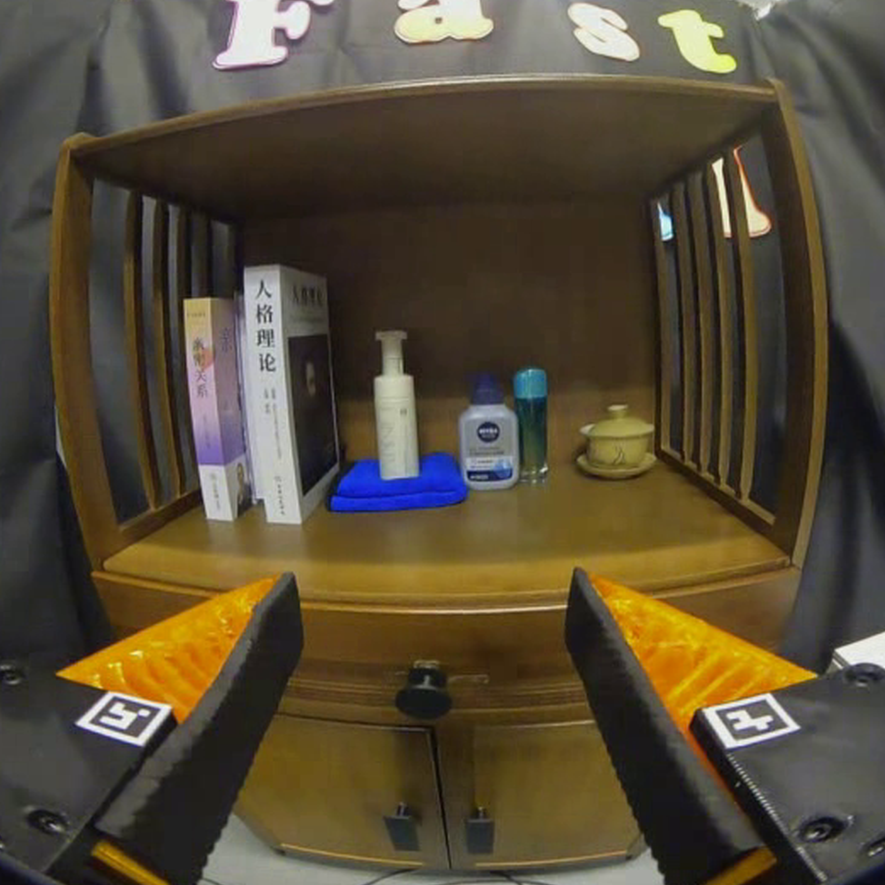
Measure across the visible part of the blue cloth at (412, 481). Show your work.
True size: about 12.4 cm
Opposite edges: (336, 489), (461, 477)
Size in pixels = sqrt((461 - 336)^2 + (489 - 477)^2) = 126 px
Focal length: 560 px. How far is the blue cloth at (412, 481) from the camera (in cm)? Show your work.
Depth = focal length * true size / size in pixels = 560 * 12.4 / 126 = 55.1 cm
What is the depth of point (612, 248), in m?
0.669
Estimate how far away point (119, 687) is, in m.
0.069
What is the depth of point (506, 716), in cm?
31.4
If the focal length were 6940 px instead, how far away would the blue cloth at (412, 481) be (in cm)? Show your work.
Depth = focal length * true size / size in pixels = 6940 * 12.4 / 126 = 683.0 cm
